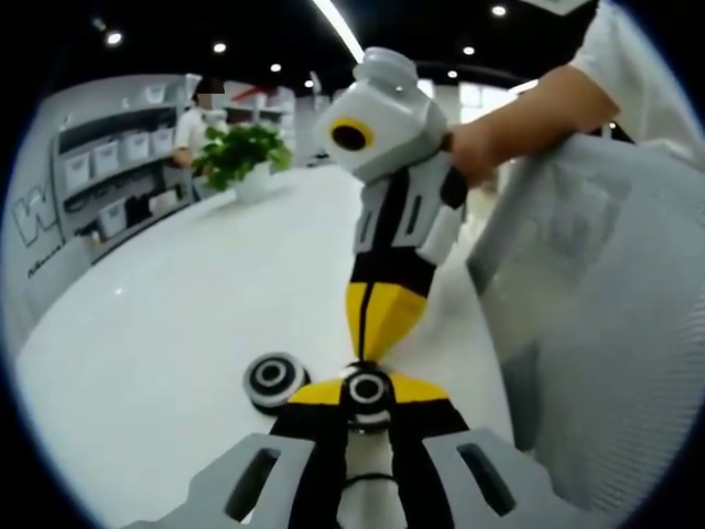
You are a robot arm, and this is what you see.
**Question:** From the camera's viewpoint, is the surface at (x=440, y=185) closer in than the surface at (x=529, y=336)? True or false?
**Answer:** True.

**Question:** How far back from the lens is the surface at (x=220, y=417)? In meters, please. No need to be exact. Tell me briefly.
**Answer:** Estimated at 0.11m.

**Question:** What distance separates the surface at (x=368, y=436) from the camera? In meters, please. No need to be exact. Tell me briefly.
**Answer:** Close to 0.11m.

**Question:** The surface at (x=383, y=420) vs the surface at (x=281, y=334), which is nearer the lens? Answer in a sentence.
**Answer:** The surface at (x=383, y=420) is closer.

